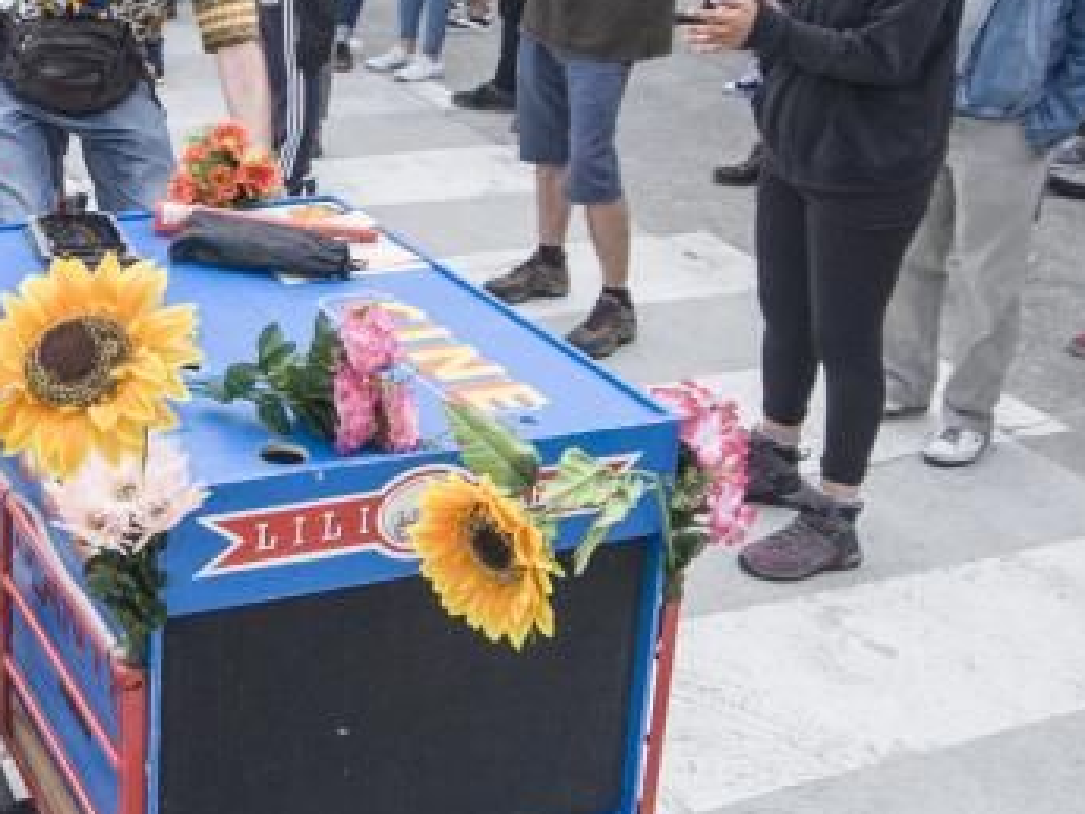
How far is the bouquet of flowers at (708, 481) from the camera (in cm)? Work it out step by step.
Edge pixels: (663, 385), (682, 577)
Real size ~ 30.0 cm
Size in the image = sqrt((682 - 663)**2 + (577 - 385)**2) = 193 px
Focal length ~ 1830 px
Depth = focal length * real size / size in the image = 1830 * 30.0 / 193 = 284.5 cm
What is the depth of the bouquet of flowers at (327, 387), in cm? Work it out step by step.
Edge pixels: (208, 382), (416, 380)
Real size ~ 31.0 cm
Size in the image = sqrt((416 - 208)**2 + (382 - 380)**2) = 208 px
Depth = focal length * real size / size in the image = 1830 * 31.0 / 208 = 272.7 cm
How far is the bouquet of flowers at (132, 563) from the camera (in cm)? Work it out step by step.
Edge pixels: (60, 478), (143, 660)
Real size ~ 26.6 cm
Size in the image = sqrt((143 - 60)**2 + (660 - 478)**2) = 200 px
Depth = focal length * real size / size in the image = 1830 * 26.6 / 200 = 243.4 cm
